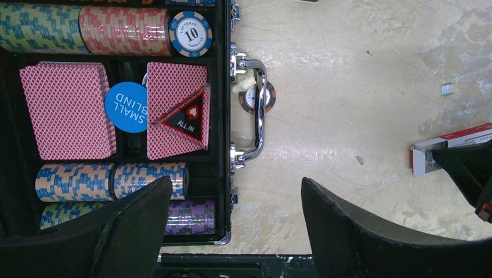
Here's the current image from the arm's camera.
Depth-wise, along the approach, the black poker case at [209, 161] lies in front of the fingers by 8.0 cm.
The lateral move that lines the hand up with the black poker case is 3.5 cm left.
